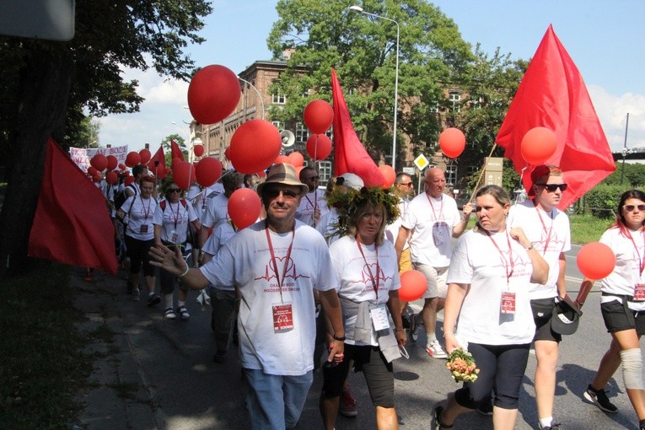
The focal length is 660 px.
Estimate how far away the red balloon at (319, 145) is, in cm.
763.7
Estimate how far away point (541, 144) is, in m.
5.305
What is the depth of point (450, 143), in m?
6.926
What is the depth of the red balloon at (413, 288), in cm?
553.9
